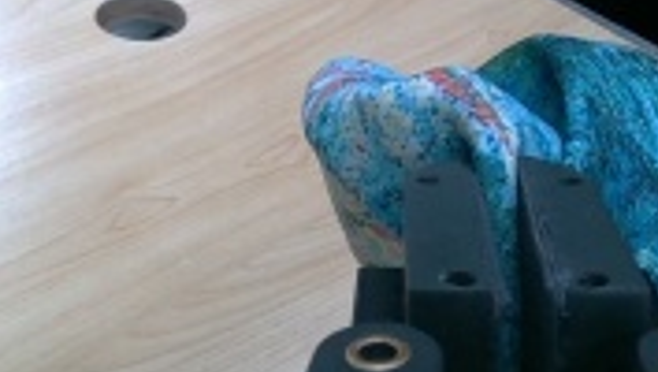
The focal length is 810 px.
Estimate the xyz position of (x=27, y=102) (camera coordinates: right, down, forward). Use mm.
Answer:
(-143, -40, 405)

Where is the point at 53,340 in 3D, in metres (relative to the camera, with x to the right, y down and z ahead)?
(-0.098, 0.056, 0.306)

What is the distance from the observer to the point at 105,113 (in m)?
0.406

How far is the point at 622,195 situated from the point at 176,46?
36.0cm

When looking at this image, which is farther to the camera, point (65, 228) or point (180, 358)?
point (65, 228)

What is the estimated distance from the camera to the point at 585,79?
0.141 m

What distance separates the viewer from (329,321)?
1.061 ft

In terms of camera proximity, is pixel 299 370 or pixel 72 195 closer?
pixel 299 370

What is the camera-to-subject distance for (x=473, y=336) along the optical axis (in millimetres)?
78

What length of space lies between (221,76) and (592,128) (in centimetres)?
32.6

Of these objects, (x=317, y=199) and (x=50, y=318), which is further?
(x=317, y=199)

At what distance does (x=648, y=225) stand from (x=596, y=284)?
5.2 centimetres

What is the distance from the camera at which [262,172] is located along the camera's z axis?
15.20 inches

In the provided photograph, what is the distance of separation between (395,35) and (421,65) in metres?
0.032

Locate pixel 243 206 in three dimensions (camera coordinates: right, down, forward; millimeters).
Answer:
(-37, 9, 368)

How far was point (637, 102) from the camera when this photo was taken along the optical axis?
0.139 metres

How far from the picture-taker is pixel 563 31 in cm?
52.3

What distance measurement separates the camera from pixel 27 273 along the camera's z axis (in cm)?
32.7

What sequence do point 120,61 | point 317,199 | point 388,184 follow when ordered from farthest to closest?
point 120,61 > point 317,199 > point 388,184

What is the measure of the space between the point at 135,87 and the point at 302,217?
4.79 inches

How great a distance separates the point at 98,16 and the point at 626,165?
39.4cm

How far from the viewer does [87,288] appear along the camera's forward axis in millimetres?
325

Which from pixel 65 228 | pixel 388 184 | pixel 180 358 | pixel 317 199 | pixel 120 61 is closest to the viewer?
pixel 388 184
